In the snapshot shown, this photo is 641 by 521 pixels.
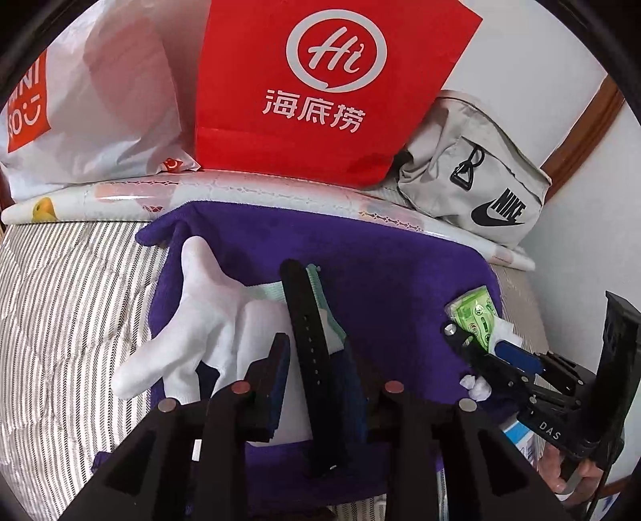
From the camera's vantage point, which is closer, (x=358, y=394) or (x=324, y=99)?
(x=358, y=394)

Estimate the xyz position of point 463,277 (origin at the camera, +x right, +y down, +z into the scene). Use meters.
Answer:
(0.175, -0.001, 0.256)

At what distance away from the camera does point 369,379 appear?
8.3 cm

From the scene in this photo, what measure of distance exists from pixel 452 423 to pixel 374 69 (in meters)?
0.248

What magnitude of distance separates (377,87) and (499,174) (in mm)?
210

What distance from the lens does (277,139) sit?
0.708 feet

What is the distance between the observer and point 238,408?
67 millimetres

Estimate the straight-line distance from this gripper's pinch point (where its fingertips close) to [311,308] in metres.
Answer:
0.018

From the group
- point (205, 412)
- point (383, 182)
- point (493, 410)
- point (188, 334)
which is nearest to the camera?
point (205, 412)

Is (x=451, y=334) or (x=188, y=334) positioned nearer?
(x=188, y=334)

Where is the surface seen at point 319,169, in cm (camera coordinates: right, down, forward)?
(0.4, -11.9, 25.3)

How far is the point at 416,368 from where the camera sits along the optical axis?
0.196m

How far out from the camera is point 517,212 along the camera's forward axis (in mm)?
287

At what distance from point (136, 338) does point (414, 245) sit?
10.28 inches

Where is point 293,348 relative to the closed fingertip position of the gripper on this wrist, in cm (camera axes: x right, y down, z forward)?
(-1.2, 0.2, -0.6)

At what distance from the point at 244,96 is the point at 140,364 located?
0.219 metres

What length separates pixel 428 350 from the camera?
21.1 centimetres

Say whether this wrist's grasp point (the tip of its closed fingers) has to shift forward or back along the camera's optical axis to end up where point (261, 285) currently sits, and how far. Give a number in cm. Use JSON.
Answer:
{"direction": "forward", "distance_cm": 5.1}

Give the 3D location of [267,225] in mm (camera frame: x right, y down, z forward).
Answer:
(-39, -41, 188)

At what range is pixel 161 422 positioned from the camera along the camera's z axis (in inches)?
2.17

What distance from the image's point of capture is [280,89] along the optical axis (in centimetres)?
16.8

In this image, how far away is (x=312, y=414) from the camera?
0.104 meters

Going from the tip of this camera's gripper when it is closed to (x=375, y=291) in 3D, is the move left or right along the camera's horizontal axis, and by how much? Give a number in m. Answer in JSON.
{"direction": "right", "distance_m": 0.054}

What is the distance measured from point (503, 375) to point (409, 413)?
0.565 feet

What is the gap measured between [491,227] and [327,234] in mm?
274

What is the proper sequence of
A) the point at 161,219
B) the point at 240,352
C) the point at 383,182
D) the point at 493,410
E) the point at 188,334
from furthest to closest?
the point at 383,182 → the point at 493,410 → the point at 161,219 → the point at 240,352 → the point at 188,334

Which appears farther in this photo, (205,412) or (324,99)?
(324,99)
